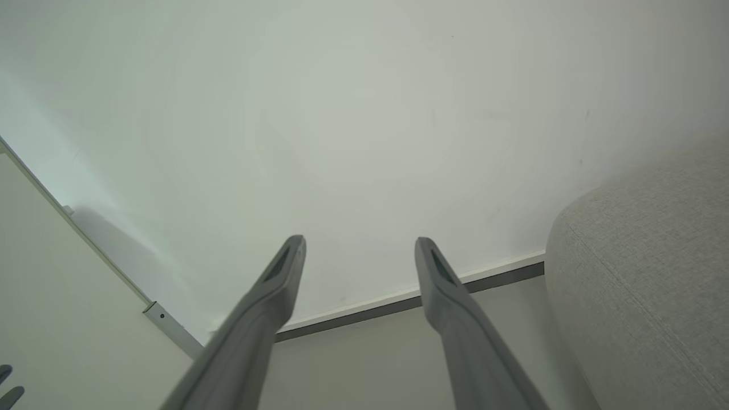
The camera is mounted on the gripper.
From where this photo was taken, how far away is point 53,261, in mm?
about 641 mm
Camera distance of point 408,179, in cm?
about 64.9 cm
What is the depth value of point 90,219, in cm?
about 86.5 cm
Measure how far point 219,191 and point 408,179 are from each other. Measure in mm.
about 489 mm
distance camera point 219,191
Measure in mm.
about 739 mm
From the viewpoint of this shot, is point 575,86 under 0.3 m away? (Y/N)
N
